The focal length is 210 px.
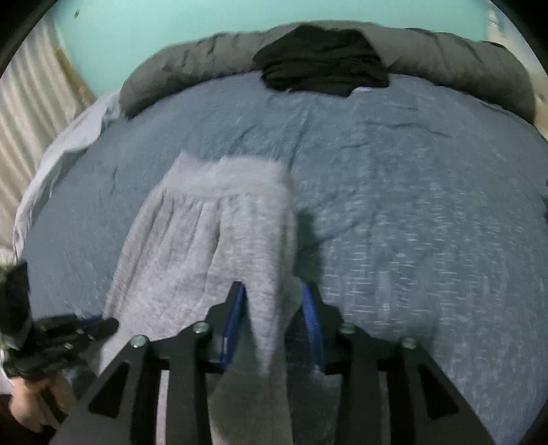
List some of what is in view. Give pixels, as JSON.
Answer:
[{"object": "pale sheet", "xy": [62, 144]}, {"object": "garment", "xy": [206, 233]}]

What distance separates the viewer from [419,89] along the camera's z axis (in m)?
0.359

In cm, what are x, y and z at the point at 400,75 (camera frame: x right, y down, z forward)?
(37.4, -47.5, 40.5)

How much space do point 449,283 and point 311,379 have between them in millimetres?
155

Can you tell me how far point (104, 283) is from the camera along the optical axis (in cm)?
22.8

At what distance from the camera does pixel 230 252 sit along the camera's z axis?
13.5cm

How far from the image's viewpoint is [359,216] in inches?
8.10

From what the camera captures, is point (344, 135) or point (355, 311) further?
point (344, 135)

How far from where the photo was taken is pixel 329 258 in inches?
7.49

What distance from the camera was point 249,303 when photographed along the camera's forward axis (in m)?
0.111

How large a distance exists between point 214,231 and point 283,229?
0.182 feet

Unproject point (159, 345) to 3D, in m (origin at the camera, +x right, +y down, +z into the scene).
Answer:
(-0.048, 0.046, 0.068)

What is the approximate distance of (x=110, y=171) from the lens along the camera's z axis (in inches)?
16.12

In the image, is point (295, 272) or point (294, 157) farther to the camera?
point (294, 157)

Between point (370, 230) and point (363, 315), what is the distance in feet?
0.277

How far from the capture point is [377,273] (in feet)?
0.566

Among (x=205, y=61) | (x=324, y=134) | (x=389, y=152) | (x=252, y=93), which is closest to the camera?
(x=389, y=152)

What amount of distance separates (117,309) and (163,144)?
373 mm
